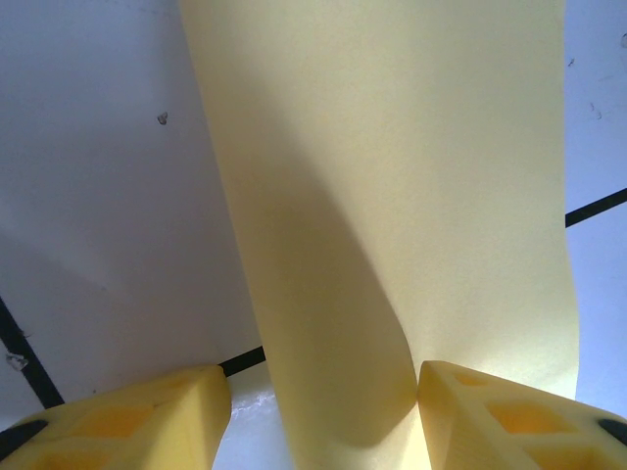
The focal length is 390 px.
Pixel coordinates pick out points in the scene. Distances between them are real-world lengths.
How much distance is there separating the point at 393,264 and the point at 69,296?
7.3cm

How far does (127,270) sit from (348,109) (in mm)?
59

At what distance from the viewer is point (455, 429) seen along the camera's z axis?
7.2 centimetres

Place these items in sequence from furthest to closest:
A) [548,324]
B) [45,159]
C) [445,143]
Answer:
[548,324] → [445,143] → [45,159]

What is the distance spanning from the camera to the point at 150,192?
7.9 cm

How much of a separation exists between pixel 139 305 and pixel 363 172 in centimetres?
5.8

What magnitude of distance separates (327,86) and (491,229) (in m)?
0.06

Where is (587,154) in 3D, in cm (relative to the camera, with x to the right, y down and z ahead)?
(7.6, -2.3, 10.5)

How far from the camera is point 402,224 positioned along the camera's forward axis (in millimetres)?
95

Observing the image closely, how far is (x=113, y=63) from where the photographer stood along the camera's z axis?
0.07 meters

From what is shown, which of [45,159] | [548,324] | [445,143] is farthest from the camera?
[548,324]

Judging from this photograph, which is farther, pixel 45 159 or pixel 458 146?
pixel 458 146

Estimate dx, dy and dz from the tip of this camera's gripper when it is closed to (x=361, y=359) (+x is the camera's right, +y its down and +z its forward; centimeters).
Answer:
(1.1, -0.4, 0.3)

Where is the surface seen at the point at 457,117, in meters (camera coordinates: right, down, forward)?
(0.035, -0.029, 0.093)

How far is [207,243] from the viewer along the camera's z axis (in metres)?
0.08

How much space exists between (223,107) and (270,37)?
1.7cm

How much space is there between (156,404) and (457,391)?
0.06 metres

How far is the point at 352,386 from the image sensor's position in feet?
0.32

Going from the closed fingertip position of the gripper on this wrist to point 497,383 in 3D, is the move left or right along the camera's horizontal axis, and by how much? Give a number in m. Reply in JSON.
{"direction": "right", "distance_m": 0.036}

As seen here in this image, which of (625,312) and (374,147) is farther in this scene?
(625,312)

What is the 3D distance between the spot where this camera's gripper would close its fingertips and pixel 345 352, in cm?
0.9

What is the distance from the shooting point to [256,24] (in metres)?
0.08

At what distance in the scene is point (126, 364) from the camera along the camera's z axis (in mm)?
85

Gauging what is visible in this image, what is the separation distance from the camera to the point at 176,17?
0.07m

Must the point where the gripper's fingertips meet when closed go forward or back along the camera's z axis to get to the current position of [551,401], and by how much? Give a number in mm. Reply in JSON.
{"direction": "back", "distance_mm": 24}

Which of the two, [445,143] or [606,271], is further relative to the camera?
[606,271]

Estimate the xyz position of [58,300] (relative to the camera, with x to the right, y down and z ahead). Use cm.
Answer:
(-5.2, 1.3, 7.9)
